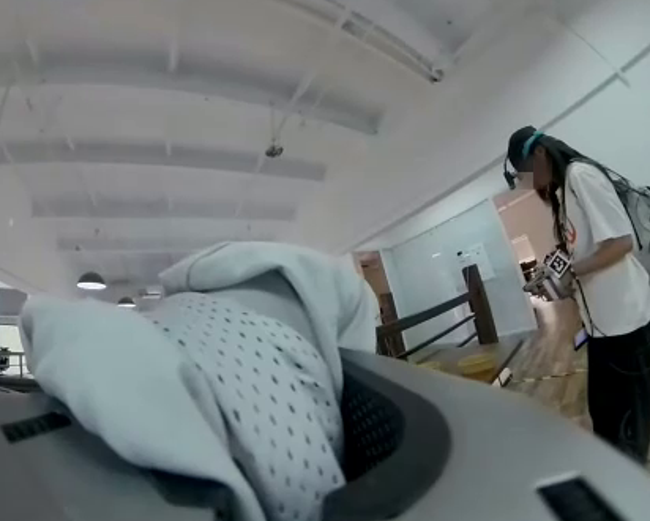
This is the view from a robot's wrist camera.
The estimated depth of the surface at (156,114) from the camera is 2.23 m.
The distance between the lens and the surface at (160,172) is 3.19 m.
From the viewpoint of this photo, the surface at (136,67) is 1.51 m away.
The surface at (392,130) is at a depth of 3.10 m.
